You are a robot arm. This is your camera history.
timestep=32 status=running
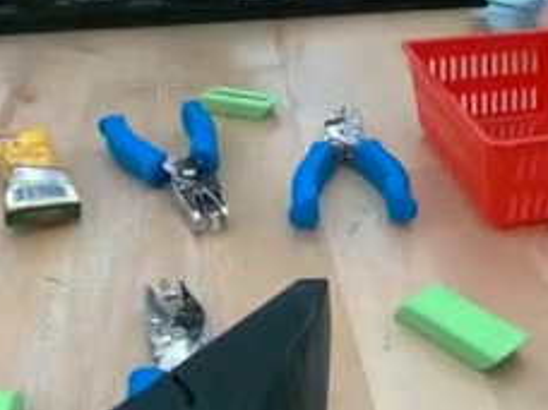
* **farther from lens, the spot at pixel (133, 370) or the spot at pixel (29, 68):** The spot at pixel (29, 68)
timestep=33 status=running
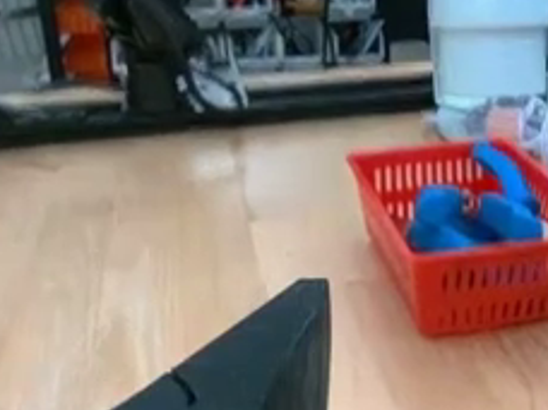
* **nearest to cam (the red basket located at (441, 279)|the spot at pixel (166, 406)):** The spot at pixel (166, 406)
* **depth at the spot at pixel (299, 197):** 589 mm
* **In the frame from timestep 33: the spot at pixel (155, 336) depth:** 431 mm
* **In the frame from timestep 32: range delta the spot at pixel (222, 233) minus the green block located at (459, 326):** 88 mm
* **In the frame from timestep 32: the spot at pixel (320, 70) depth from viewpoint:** 597 mm
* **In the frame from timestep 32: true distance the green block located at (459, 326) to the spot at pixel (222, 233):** 140 mm
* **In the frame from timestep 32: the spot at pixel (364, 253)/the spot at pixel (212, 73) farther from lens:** The spot at pixel (212, 73)
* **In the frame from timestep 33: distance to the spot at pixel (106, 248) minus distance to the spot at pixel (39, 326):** 85 mm
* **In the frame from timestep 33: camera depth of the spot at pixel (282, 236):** 532 mm
